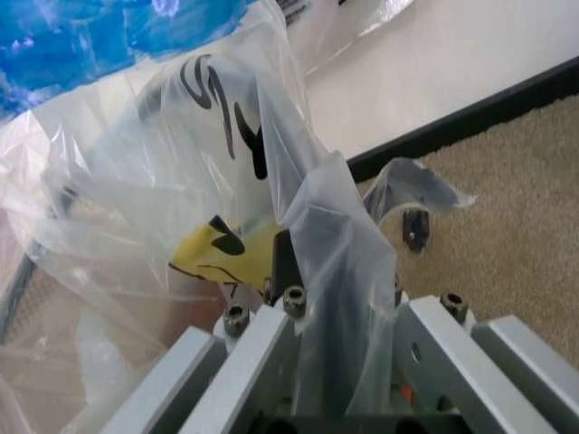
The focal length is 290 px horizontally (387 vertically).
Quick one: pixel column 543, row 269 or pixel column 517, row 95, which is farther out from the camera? pixel column 517, row 95
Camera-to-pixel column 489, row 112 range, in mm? 460 millimeters
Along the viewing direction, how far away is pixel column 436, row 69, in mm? 426 millimeters
